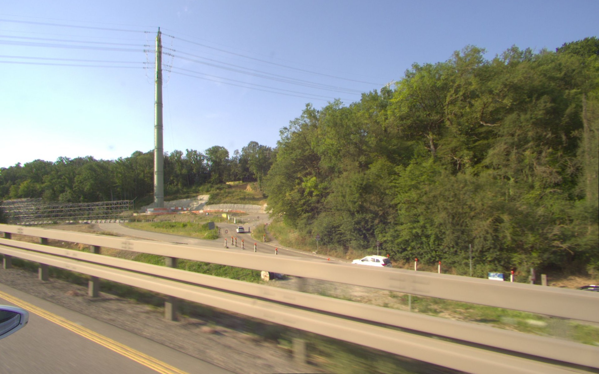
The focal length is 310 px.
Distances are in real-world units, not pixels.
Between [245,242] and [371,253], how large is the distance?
26.2 m

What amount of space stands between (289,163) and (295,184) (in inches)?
182

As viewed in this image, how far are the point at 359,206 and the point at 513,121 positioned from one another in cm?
2044

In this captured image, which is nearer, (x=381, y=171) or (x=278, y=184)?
(x=381, y=171)

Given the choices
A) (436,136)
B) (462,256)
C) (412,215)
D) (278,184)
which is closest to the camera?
(462,256)

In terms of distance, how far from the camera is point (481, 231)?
97.5 feet

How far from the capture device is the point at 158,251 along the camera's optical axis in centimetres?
4927

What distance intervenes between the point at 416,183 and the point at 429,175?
186 centimetres

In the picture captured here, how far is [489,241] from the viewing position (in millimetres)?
34087

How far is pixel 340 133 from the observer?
5131 cm

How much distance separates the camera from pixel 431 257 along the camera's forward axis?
109ft

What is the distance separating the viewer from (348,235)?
4289 cm

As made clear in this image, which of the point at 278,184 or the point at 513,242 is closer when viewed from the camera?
the point at 513,242

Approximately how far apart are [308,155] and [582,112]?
38203 millimetres

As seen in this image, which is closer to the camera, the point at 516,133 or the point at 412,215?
the point at 412,215

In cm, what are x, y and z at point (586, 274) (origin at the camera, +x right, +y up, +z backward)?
(2536, -696, -2715)

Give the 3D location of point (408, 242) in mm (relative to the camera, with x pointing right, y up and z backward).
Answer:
(12314, -5443, -34838)

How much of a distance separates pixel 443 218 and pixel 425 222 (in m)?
2.16

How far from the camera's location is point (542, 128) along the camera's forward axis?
36908mm

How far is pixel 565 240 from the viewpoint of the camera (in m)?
27.2

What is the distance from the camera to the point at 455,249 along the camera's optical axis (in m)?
31.5

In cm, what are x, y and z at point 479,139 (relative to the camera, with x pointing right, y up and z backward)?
(3153, 898, -5381)

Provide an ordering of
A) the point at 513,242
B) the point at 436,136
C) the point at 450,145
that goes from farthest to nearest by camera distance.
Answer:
1. the point at 436,136
2. the point at 450,145
3. the point at 513,242
